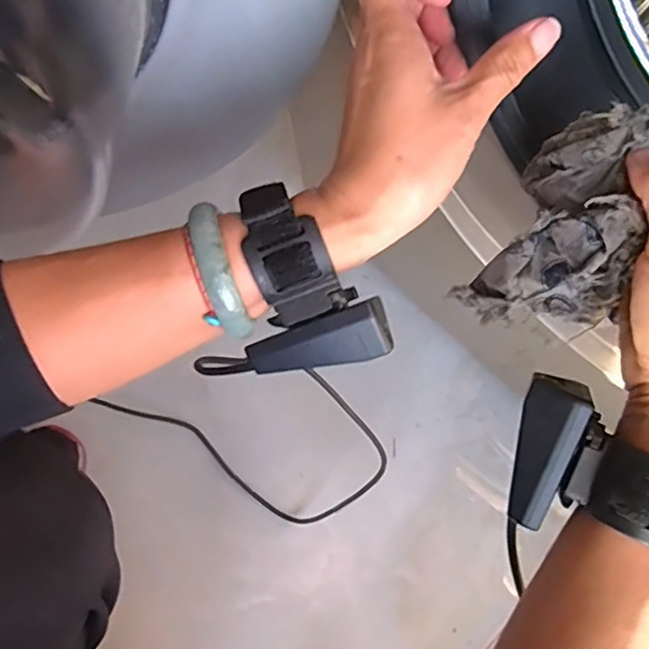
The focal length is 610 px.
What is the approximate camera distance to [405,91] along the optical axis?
26.0cm

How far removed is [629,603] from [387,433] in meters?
0.405

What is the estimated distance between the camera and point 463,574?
0.559 metres

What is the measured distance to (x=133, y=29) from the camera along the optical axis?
0.874ft

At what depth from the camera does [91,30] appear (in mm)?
242

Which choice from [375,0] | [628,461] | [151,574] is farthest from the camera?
[151,574]

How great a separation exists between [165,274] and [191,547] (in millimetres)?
410

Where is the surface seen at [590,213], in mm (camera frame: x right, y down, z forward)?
(117, -48, 259)

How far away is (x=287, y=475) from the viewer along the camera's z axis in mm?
613

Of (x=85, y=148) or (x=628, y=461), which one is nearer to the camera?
(x=628, y=461)

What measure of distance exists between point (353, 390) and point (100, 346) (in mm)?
411

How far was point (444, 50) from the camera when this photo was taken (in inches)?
12.17

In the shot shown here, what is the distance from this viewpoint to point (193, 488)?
60.8 cm

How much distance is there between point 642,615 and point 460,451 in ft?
1.213

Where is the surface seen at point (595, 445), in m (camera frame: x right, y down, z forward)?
(0.122, 0.055, 0.262)

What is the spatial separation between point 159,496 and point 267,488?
0.105 meters

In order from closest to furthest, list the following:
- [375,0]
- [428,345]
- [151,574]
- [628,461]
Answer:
1. [628,461]
2. [375,0]
3. [151,574]
4. [428,345]

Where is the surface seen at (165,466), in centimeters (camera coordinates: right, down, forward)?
(-15.8, 14.3, 61.1)

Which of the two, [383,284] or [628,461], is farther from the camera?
[383,284]

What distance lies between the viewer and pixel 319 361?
30.3 cm

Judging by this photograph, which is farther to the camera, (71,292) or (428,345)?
(428,345)

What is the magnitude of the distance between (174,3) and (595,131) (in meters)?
0.206

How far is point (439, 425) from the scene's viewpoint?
2.019ft
